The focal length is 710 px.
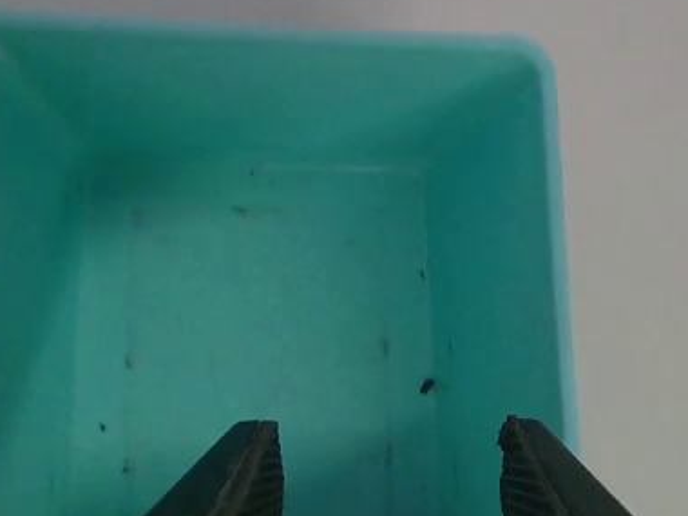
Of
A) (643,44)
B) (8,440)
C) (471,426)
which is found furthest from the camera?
(643,44)

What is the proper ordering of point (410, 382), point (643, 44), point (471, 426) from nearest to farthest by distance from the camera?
point (471, 426), point (410, 382), point (643, 44)

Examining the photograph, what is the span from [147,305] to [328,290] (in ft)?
0.151

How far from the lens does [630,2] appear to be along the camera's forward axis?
0.215 meters

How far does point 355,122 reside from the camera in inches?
6.59

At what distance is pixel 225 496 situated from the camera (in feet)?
0.236

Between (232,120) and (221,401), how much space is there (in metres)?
0.070

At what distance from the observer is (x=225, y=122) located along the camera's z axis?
0.166 metres

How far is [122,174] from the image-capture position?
0.185 meters

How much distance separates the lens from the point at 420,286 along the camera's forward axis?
0.632 feet

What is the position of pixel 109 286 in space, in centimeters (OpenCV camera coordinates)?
(-5.9, 0.7, 18.2)

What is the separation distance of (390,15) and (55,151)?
99 mm

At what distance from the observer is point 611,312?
0.202m

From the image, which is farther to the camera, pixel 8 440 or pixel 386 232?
pixel 386 232

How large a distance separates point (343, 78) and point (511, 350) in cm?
6.6

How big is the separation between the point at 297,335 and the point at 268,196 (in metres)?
0.038

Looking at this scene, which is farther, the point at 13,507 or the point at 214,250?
the point at 214,250

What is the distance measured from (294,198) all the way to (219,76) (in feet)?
0.174

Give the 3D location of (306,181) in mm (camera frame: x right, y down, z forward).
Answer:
(-10, -21, 192)

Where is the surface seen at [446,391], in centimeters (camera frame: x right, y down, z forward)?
(2.6, 3.4, 18.3)

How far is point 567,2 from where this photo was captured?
0.211 m

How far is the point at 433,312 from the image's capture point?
0.627 ft

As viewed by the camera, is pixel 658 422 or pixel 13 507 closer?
pixel 13 507
